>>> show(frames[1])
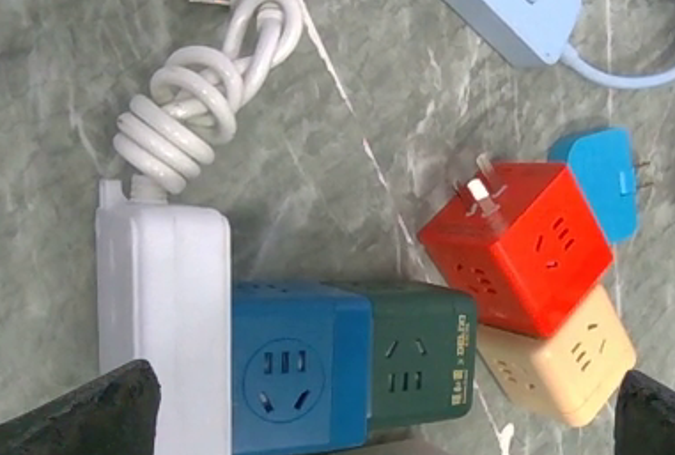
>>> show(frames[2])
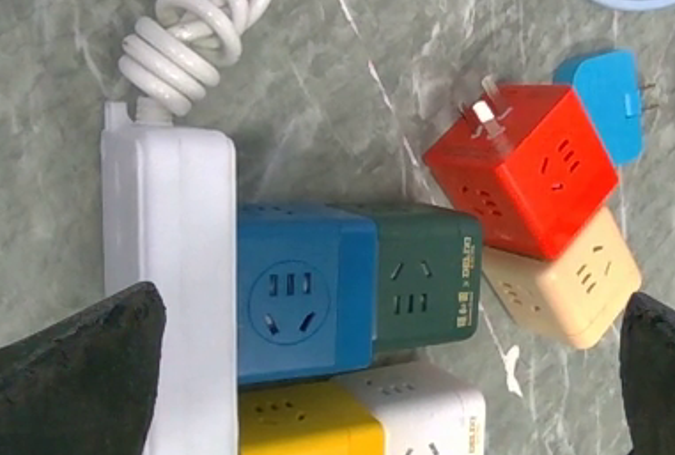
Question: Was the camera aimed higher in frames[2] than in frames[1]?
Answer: no

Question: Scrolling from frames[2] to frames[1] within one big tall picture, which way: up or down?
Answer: up

